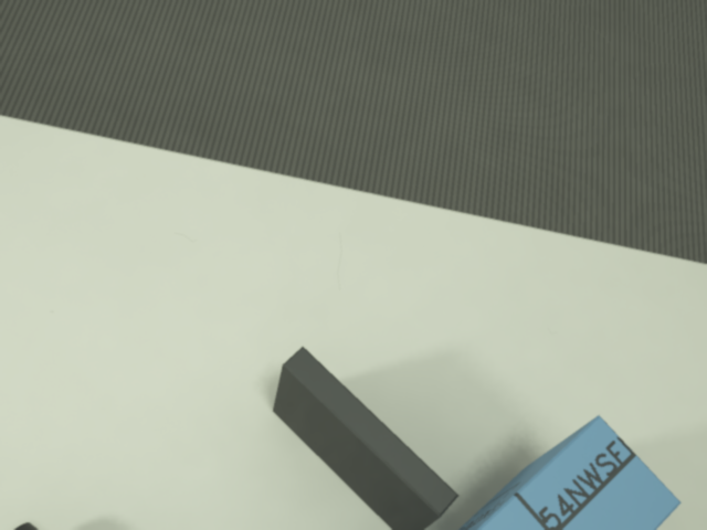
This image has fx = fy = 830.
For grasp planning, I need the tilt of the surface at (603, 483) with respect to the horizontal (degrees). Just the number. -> 0
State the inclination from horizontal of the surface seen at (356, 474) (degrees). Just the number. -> 90
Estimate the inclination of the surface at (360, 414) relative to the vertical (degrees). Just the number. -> 89
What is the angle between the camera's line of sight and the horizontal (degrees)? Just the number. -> 62
